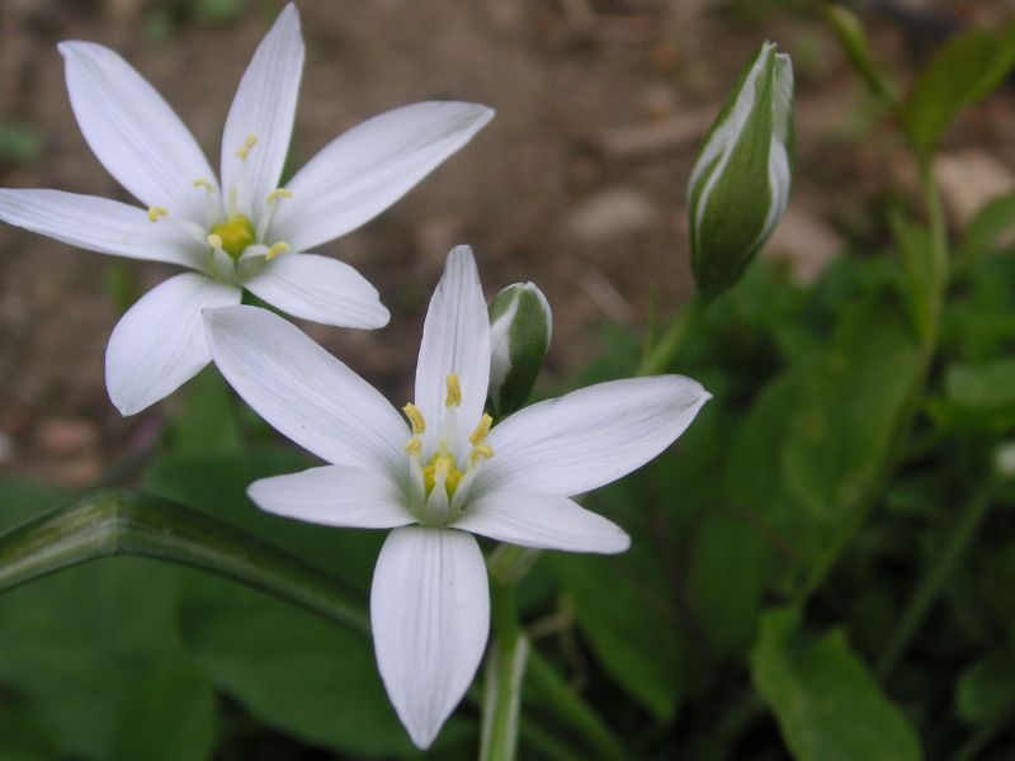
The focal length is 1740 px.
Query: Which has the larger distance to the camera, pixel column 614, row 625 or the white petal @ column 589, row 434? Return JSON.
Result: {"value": "pixel column 614, row 625"}
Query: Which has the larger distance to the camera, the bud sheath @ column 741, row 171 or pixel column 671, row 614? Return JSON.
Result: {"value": "pixel column 671, row 614"}
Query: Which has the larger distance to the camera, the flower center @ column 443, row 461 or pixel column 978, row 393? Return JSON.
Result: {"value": "pixel column 978, row 393"}
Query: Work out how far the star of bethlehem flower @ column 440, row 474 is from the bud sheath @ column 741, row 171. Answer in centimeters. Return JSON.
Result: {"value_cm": 3.6}
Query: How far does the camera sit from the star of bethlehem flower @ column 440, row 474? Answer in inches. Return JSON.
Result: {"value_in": 5.3}
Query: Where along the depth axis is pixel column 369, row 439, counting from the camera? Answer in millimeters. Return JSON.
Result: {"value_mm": 137}
